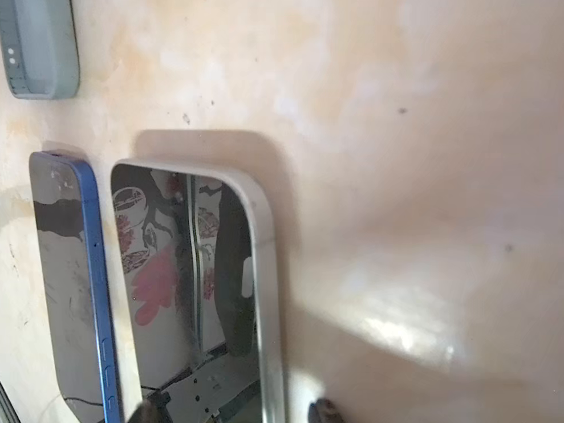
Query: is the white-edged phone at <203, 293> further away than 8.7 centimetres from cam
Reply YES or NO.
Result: YES
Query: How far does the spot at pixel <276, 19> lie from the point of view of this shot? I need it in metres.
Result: 0.083 metres
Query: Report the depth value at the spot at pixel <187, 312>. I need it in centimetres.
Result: 12.0 centimetres
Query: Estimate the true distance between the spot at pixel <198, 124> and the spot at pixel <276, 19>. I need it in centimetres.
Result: 3.6 centimetres
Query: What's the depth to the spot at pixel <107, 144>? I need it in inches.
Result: 5.7 inches
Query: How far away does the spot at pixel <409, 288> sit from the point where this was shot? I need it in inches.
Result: 3.0 inches
